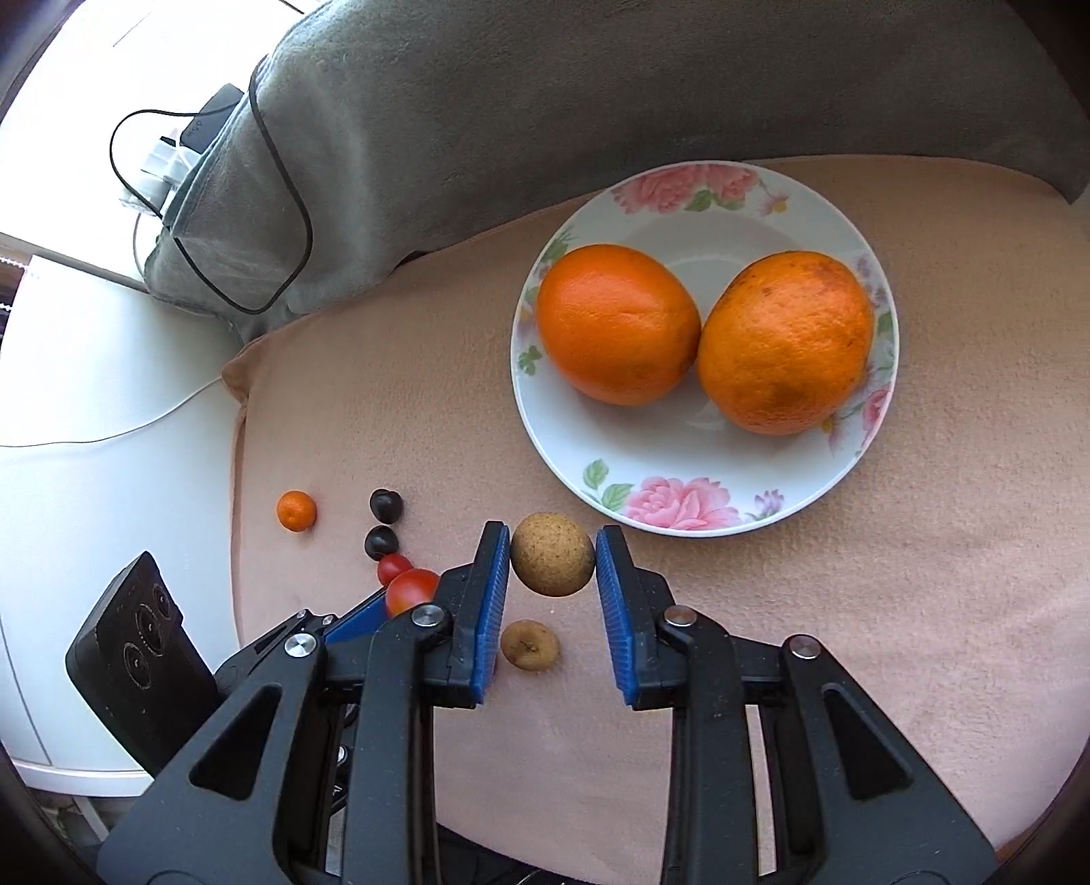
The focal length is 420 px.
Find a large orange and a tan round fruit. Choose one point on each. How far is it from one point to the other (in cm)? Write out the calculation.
Large orange: at (618, 324), depth ≈ 14.8 cm
Tan round fruit: at (550, 548), depth ≈ 11.6 cm
Offset in the image plane ≈ 7.6 cm
Depth offset = 14.8 − 11.6 = 3.2 cm
Total distance = √(offset in the image plane² + depth offset²) = √(7.6² + 3.2²) = 8.2 cm
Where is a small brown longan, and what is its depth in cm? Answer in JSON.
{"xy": [528, 643], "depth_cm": 18.3}
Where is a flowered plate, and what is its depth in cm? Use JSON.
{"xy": [667, 465], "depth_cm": 17.6}
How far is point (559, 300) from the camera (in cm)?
16.2
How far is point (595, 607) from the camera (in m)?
0.193
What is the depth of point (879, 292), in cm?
12.5
